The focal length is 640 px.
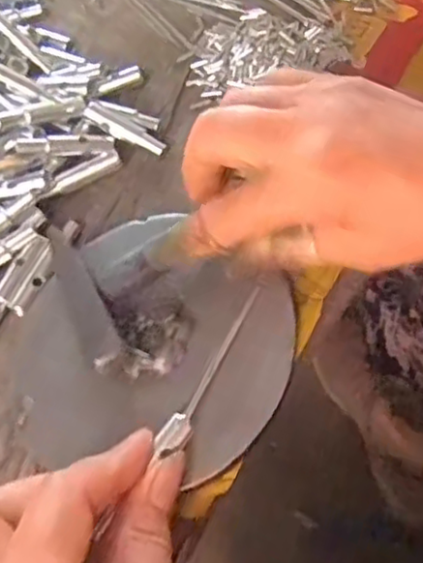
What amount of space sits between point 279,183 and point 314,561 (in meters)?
0.645

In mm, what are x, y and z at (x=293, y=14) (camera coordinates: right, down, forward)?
(52, -176, 397)

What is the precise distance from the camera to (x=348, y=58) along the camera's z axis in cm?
36.8

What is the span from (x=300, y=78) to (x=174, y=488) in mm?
176

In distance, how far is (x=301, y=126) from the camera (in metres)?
0.254

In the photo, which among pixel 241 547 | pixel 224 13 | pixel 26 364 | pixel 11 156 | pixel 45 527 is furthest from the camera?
pixel 241 547

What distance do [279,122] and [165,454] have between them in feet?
0.456

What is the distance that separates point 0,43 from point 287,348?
262 mm

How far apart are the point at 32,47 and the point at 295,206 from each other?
24.4cm

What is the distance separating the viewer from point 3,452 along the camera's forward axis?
0.314 metres

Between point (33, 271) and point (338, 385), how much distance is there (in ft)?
1.631

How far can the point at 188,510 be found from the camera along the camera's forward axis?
0.296 meters

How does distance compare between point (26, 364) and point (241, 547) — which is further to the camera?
point (241, 547)

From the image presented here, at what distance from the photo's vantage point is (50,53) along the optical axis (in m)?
0.419

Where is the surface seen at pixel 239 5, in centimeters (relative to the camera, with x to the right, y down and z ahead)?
(1.7, -18.7, 41.2)

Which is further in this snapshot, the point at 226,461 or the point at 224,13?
the point at 224,13

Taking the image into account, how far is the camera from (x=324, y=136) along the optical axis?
0.249 metres

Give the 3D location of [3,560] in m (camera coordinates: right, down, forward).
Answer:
(-0.061, 0.082, 0.237)

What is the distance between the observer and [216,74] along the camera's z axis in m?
0.387

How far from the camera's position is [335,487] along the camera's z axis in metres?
0.817

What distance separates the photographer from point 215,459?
29.2 cm

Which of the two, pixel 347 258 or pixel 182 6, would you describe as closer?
pixel 347 258

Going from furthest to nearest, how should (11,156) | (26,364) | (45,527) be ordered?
1. (11,156)
2. (26,364)
3. (45,527)
